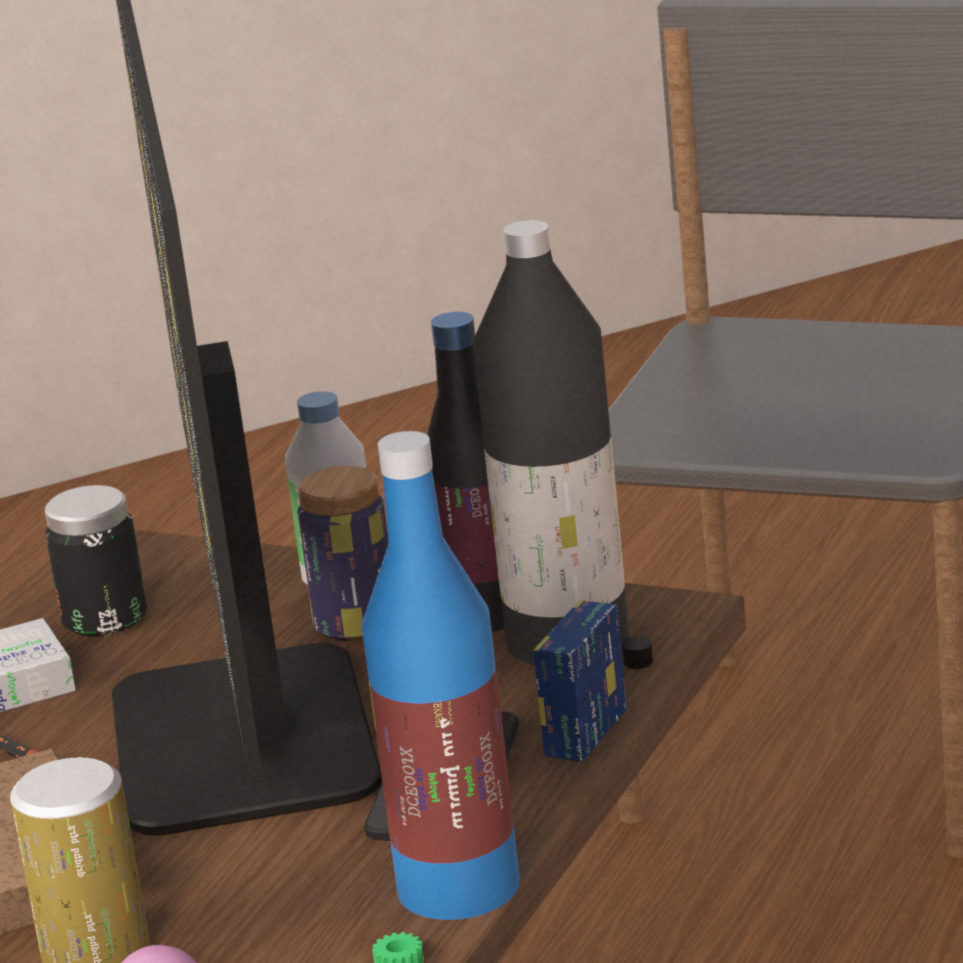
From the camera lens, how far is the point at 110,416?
14.667 feet

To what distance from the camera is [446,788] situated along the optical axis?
5.825 feet

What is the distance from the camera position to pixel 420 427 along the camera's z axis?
4.522m

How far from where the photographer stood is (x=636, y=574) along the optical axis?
3994mm

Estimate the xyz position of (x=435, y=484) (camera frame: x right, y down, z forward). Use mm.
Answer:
(-32, 2, 2118)

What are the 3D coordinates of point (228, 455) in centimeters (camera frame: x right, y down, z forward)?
(-16.3, -1.7, 193.0)

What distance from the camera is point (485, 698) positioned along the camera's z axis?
1.769 metres

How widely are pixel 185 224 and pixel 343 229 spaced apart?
25.3cm

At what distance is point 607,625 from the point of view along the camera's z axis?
6.507 feet

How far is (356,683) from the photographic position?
2.086m

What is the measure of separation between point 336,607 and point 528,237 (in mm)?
326

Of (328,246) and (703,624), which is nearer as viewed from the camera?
(703,624)

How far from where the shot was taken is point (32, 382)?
4.399 m

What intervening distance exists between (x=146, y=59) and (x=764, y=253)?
111.7 cm

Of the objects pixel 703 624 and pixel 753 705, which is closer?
pixel 703 624

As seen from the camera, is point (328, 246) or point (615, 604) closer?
point (615, 604)

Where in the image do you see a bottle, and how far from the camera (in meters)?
(546, 446), 2.023 meters

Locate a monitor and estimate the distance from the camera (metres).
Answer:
(195,700), 2.083 metres

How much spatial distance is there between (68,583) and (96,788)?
1.489 ft
